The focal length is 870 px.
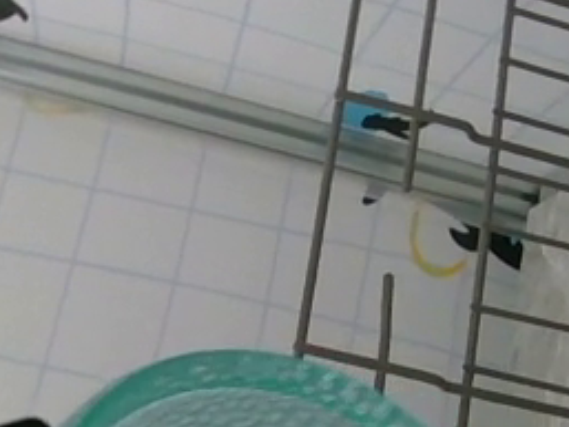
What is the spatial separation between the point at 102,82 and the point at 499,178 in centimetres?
36.0

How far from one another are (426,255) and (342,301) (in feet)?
0.305

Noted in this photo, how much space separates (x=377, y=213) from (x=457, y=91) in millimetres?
147

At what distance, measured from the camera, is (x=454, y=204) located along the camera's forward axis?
0.813 m

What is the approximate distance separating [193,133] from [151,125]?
0.038 metres

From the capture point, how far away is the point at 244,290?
29.69 inches

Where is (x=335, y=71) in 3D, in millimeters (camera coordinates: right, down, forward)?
(39, -109, 707)

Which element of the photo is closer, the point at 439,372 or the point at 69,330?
the point at 69,330

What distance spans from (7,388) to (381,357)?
1.351 ft

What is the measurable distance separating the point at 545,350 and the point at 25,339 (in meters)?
0.414

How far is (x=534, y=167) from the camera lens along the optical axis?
2.574 feet

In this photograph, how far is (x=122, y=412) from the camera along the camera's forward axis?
0.282ft

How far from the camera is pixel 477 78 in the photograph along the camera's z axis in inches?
26.75

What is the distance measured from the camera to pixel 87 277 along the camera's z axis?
72.6cm

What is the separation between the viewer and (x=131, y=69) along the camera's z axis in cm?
75.6

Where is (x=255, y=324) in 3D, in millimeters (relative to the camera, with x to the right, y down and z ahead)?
(-25, 96, 747)

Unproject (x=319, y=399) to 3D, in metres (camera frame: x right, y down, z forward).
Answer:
(0.004, 0.021, 0.096)

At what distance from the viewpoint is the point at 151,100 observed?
2.481 ft

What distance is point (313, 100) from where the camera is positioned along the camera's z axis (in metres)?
0.752

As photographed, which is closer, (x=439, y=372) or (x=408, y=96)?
(x=408, y=96)
